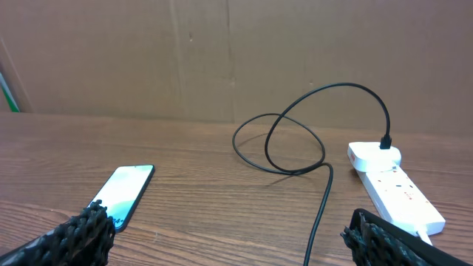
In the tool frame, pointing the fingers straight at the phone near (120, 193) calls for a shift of 0.19 m left and 0.18 m down.
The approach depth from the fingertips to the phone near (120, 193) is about 0.24 m.
